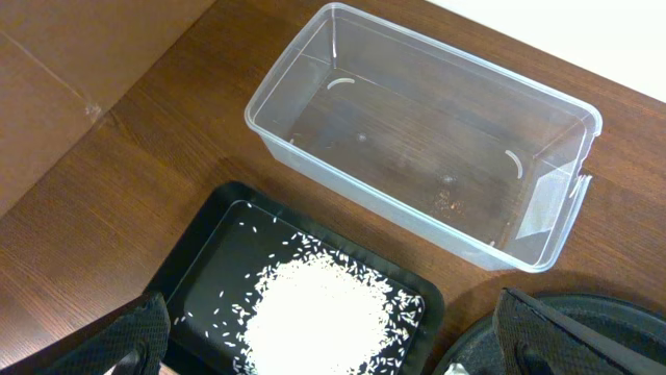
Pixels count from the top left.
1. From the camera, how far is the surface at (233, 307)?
36.5 cm
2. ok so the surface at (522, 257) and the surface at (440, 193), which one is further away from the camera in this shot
The surface at (440, 193)
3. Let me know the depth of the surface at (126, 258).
38.8 cm
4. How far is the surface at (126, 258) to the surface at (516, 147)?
48.9 cm
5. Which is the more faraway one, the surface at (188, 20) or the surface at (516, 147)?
The surface at (188, 20)
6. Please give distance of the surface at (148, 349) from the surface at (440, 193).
36.9 cm
